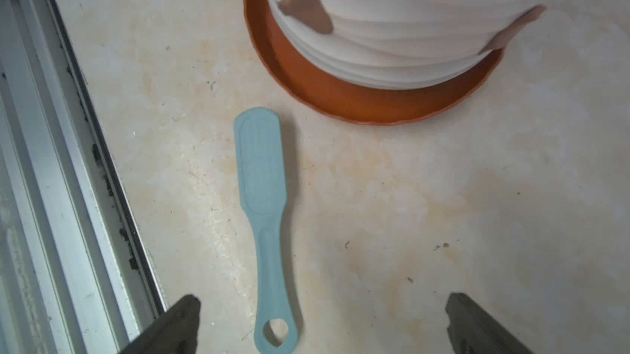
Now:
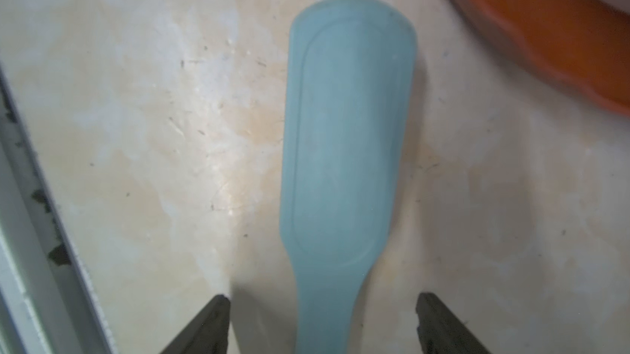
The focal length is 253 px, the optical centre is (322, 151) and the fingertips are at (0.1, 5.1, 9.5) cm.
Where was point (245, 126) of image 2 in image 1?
[223, 167]
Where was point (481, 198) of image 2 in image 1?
[338, 176]
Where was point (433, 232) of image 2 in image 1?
[320, 197]
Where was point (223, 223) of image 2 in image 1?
[218, 216]
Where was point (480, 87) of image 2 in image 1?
[324, 128]
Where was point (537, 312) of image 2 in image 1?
[383, 227]
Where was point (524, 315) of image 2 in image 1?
[377, 230]
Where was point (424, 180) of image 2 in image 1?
[309, 174]
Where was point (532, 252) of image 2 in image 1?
[370, 196]
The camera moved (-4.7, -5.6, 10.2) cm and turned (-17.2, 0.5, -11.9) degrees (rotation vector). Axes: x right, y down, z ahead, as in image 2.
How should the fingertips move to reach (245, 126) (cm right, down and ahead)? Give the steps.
Match in image 1: (223, 167)
Lens distortion: small
With the camera's turn undone = (223, 167) rotated by (17.2, -0.5, 11.9) degrees = (223, 68)
Parallax in y = 68 - 126 = -58 px
Pixels from centre = 68 - 151 = -83 px
Depth = (focal length × move down - pixels from centre × move ahead) / parallax = (253 × (-5.6) - (-83) × 10.2) / (-58) = (-1416.8 - (-846.6)) / (-58) = -570.2 / (-58) = 9.8 cm
Right of the camera = (x - centre x) × depth / focal length = (245 - 322) × 9.8 / 253 = -3.0 cm
Down from the camera = (y - centre y) × depth / focal length = (126 - 151) × 9.8 / 253 = -1.0 cm
From the fingertips = (right, down, depth) - fingertips = (-3.0, -1.0, 9.8) - (0.1, 5.1, 9.5) = (-3.1, -6.1, 0.3) cm
If I closed now, would that point be between the fingertips? no
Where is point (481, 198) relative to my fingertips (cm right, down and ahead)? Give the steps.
Match in image 1: (338, 176)
Lens distortion: small
With the camera's turn undone = (338, 176) rotated by (17.2, -0.5, 11.9) degrees = (338, 102)
Parallax in x = 338 - 481 = -143 px
Pixels from centre = 338 - 322 = 16 px
Depth = (focal length × move right - pixels from centre × move ahead) / parallax = (253 × (-4.7) - 16 × 10.2) / (-143) = (-1189.1 - 163.2) / (-143) = -1352.3 / (-143) = 9.5 cm
Right of the camera ≈ 6.0 cm
Down from the camera ≈ 1.6 cm
From the fingertips = (right, down, depth) - fingertips = (6.0, 1.6, 9.5) - (0.1, 5.1, 9.5) = (5.9, -3.5, 0.0) cm
If I closed now, would that point be between the fingertips? no
